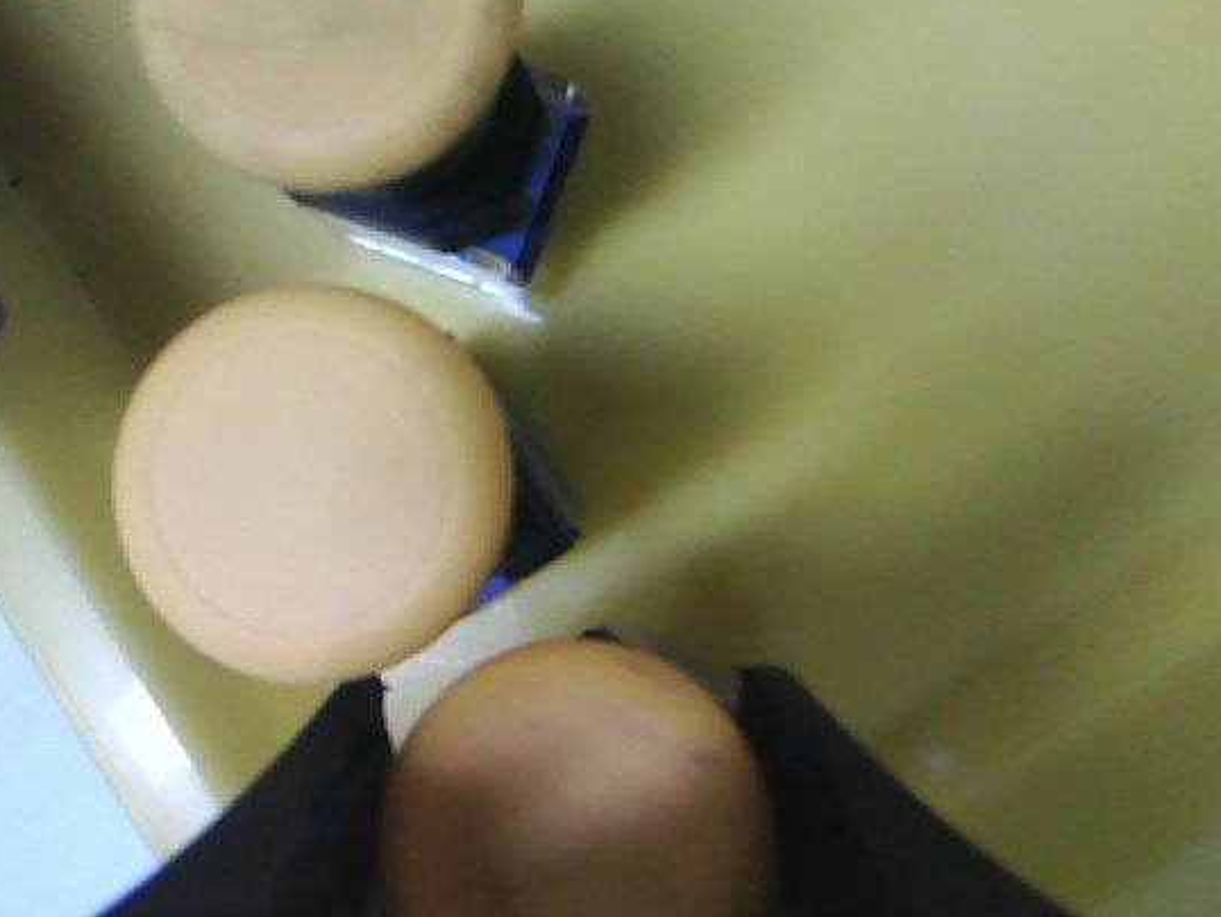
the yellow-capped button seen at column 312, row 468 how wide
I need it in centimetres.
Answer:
3.9
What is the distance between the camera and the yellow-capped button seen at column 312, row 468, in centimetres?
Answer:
10.7
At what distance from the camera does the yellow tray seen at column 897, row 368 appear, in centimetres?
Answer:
17.8
